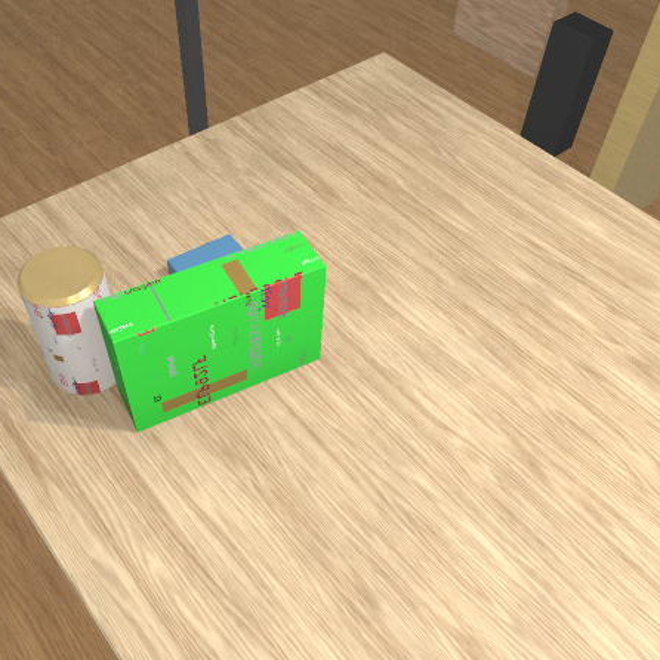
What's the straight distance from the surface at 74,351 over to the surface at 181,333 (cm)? 9.9 cm.
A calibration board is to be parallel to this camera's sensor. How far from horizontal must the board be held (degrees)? 41 deg.
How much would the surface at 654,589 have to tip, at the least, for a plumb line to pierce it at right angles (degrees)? 0 deg.
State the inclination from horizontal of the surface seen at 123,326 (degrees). 0 deg.
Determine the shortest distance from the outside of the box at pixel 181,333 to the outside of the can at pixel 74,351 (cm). 0.7 cm.
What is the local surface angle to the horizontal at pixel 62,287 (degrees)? 0 deg.
